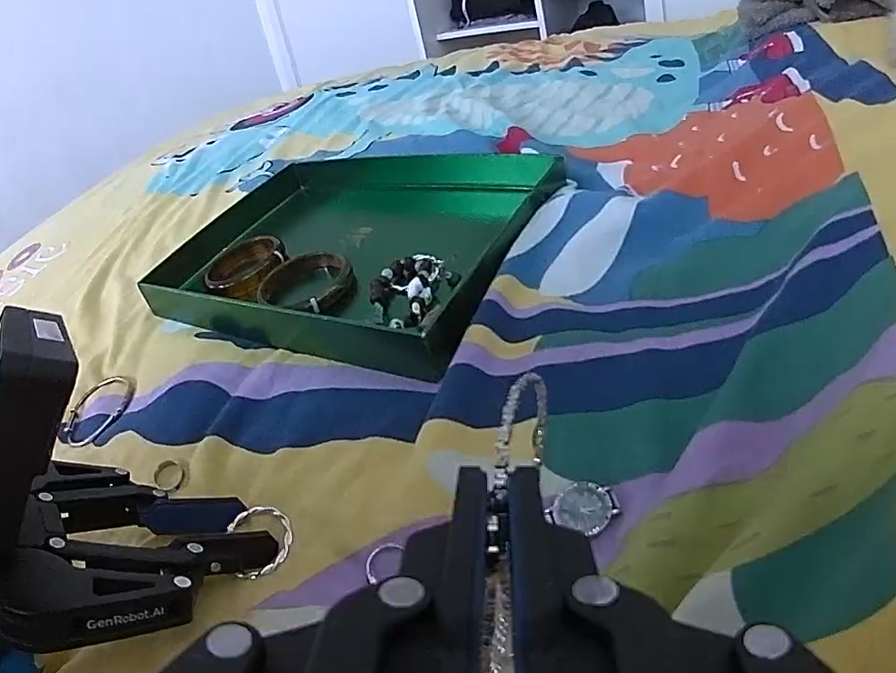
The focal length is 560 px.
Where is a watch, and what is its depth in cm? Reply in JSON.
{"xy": [583, 507], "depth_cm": 21.2}
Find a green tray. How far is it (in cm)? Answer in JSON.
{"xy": [371, 211], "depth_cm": 47.2}
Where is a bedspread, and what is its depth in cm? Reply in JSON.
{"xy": [891, 375], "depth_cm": 14.6}
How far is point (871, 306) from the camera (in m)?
0.179
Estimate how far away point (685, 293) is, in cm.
28.1
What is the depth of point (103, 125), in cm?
164.2
